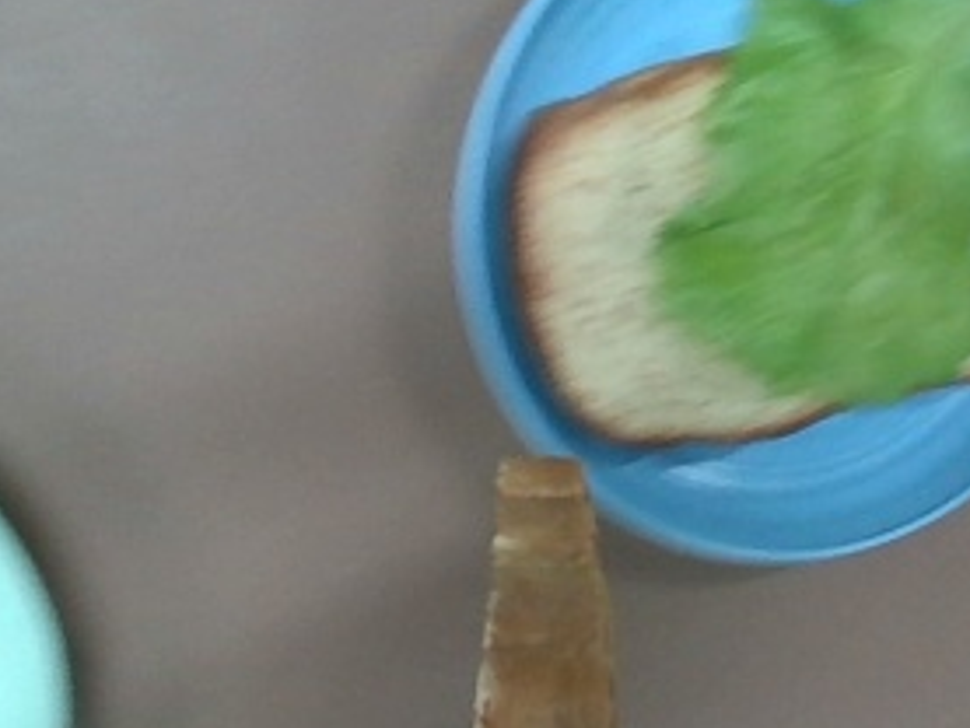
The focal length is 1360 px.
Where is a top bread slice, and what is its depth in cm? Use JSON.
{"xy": [614, 159], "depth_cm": 36.9}
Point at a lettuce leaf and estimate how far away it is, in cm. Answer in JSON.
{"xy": [894, 166], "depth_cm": 37.3}
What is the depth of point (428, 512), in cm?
40.1
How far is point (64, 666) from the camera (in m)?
0.39
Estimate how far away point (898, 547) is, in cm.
44.2
